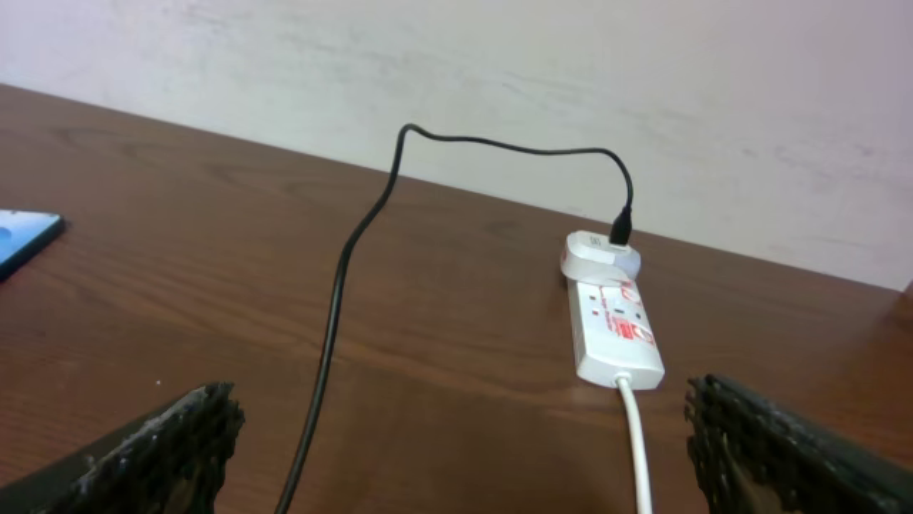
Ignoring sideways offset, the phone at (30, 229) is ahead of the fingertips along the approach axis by 26.9 cm.
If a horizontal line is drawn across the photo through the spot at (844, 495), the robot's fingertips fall above it.
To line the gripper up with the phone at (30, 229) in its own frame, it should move 34.0 cm to the left and 6.3 cm down.
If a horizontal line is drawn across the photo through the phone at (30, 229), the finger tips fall below it.
